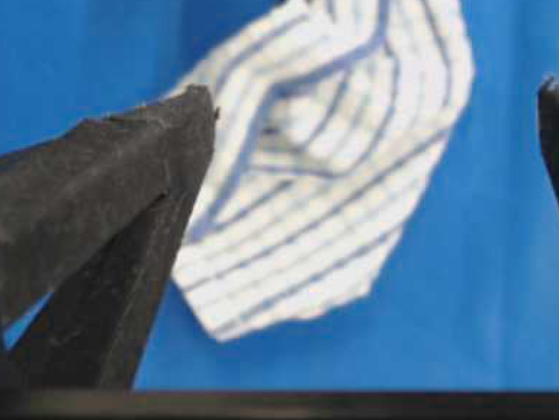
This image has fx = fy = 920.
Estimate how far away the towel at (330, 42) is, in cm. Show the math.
Actual span ~ 12.9 cm
Edge pixels: (209, 52), (466, 31)
Span in the image = sqrt((466 - 209)**2 + (52 - 31)**2) = 258 px
Distance from the camera = focal length * actual span / span in the image = 920 * 12.9 / 258 = 46.0 cm
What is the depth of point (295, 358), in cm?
45.5
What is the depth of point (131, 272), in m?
0.135
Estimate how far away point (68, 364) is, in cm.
12.5
